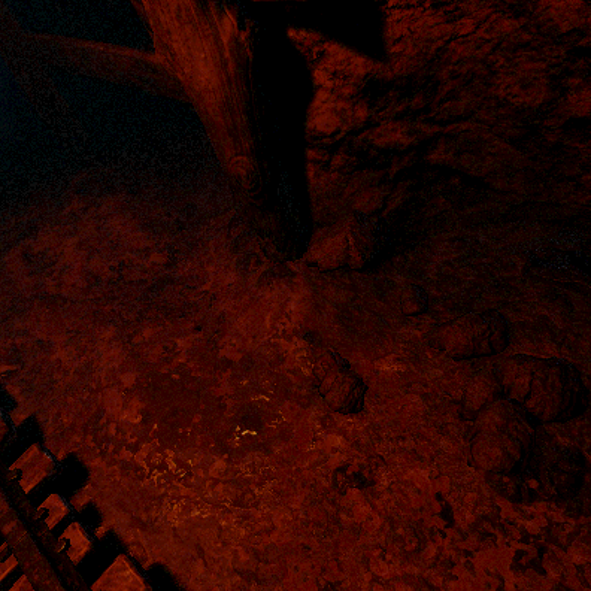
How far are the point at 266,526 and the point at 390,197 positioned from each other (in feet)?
5.43

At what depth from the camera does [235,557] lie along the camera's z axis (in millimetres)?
1830

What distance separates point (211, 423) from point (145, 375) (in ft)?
1.69

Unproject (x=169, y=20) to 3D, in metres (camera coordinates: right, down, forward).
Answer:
(-0.45, -0.97, 1.76)

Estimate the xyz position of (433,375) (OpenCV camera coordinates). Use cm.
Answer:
(60, 35, 206)

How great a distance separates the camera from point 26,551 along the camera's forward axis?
1729 millimetres

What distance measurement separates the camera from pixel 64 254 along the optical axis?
3.37 m

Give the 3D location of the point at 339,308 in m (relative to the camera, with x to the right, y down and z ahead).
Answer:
(0.22, 0.07, 2.39)

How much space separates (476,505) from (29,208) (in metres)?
3.75

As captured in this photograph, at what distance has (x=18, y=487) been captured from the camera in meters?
2.00

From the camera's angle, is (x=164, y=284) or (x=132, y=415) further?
(x=164, y=284)

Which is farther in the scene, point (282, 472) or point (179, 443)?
point (179, 443)

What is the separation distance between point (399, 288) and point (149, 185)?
2219 millimetres

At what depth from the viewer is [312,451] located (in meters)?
2.03

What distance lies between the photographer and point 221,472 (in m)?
2.08

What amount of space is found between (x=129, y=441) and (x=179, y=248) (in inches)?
54.7

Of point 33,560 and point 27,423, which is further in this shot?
point 27,423

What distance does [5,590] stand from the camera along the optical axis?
1816mm

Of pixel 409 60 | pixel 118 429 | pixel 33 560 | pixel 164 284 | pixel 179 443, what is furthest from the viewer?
pixel 164 284

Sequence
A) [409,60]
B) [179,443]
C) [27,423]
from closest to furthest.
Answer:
[409,60] < [179,443] < [27,423]

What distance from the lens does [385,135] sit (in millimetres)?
2245

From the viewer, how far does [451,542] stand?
1652mm

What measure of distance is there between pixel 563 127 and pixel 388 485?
157 cm
